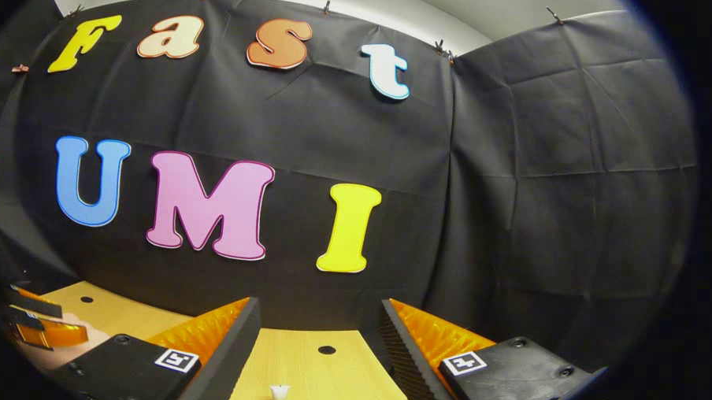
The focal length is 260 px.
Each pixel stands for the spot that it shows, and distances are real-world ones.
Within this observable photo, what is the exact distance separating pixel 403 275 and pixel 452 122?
0.673m

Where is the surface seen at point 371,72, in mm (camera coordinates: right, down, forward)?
(65, -479, 746)

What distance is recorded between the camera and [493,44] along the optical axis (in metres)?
0.764

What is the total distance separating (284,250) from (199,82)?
617 millimetres

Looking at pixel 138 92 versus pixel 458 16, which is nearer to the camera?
pixel 138 92

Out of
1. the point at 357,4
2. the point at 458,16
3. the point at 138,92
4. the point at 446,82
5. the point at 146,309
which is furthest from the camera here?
the point at 458,16

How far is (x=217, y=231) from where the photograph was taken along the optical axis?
1.982ft

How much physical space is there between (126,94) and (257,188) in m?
0.563

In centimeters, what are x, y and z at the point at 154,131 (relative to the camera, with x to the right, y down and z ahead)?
(-55.5, -21.6, 51.3)

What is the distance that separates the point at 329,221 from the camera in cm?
71.5

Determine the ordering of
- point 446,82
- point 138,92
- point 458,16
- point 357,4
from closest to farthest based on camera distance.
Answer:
point 138,92, point 446,82, point 357,4, point 458,16

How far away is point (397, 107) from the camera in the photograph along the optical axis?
789 mm

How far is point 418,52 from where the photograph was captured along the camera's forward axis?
0.875 meters

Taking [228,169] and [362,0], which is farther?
[362,0]

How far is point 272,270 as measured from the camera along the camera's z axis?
669 millimetres

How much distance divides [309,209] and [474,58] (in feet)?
3.235

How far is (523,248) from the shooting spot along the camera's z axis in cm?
61.9

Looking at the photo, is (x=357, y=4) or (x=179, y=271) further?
(x=357, y=4)

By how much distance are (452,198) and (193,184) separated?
0.833 meters

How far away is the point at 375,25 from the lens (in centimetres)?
81.1

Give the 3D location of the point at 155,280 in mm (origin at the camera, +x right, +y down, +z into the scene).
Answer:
(-599, 297, 555)

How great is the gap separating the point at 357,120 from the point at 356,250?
0.452m

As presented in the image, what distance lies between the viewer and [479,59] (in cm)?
82.5
